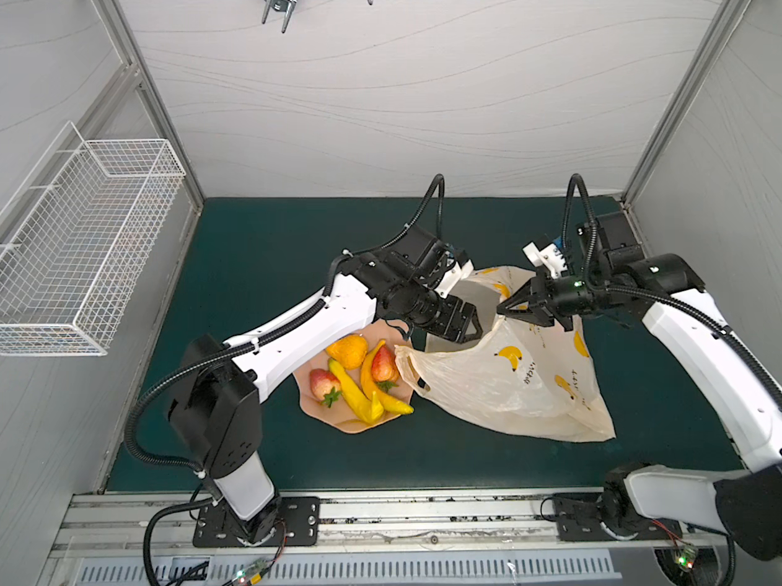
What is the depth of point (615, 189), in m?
1.281
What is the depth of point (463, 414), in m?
0.774
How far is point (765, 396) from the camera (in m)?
0.436
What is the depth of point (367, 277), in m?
0.587
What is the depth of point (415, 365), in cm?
74.7
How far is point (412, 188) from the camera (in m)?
1.261
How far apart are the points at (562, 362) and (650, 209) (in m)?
0.588
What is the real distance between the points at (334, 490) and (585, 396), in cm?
48.9
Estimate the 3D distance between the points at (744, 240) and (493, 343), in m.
0.527
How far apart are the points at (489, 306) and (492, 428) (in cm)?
22.6
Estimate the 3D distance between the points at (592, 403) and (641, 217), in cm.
63.8
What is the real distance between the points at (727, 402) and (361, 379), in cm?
59.8
